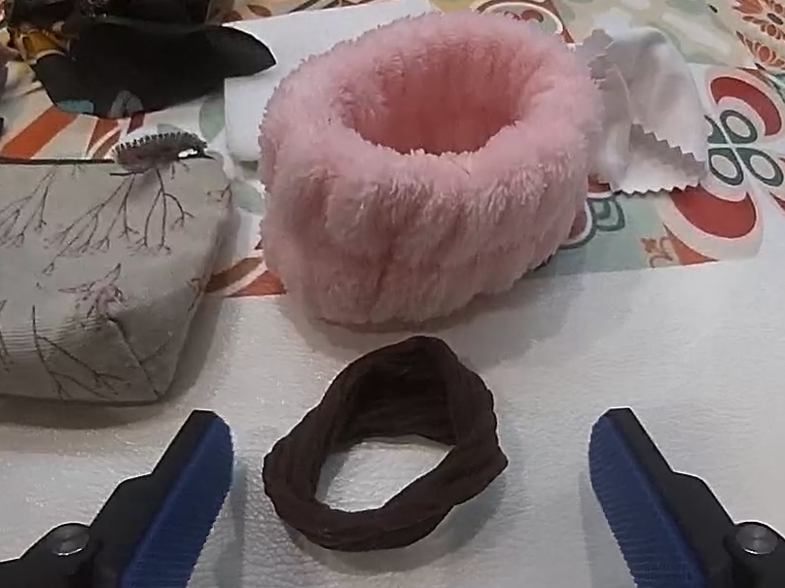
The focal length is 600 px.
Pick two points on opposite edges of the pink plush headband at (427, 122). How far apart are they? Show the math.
Actual size ≈ 7.2 cm
Edges: (423, 15), (437, 320)
Apparent size = √((437 - 423)² + (320 - 15)²) = 305 px
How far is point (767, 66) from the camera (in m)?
0.231
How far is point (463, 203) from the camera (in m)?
0.111
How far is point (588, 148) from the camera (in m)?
0.122
